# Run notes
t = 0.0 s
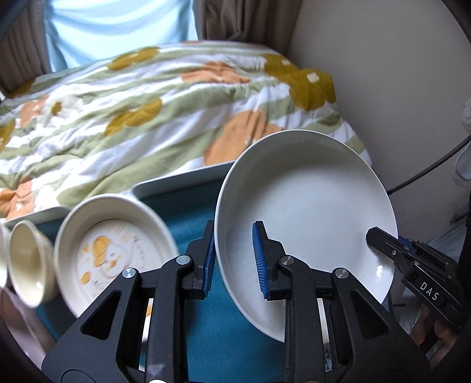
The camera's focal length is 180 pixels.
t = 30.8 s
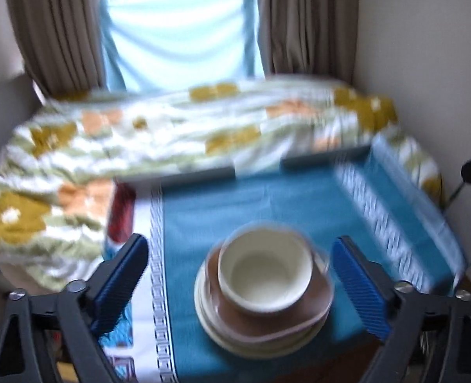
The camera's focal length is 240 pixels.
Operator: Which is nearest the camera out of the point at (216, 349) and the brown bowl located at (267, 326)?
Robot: brown bowl located at (267, 326)
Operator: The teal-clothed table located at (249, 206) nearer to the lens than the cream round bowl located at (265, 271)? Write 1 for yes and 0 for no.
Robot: 0
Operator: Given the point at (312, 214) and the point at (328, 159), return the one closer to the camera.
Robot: point at (312, 214)
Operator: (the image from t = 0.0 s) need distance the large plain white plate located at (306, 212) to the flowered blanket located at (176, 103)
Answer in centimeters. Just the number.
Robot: 46.4
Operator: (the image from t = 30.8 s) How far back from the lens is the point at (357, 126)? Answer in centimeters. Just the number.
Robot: 91.8
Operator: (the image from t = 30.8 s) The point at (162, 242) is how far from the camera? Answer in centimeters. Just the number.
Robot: 42.8
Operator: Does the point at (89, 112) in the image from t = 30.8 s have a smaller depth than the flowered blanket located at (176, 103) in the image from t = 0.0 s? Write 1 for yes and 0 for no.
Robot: 0
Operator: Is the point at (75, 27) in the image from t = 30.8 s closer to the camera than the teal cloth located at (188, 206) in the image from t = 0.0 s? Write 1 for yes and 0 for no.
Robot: 0
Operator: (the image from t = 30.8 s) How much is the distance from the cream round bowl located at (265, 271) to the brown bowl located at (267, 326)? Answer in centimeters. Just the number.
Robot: 8.7
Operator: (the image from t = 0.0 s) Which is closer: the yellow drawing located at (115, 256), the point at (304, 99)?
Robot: yellow drawing located at (115, 256)
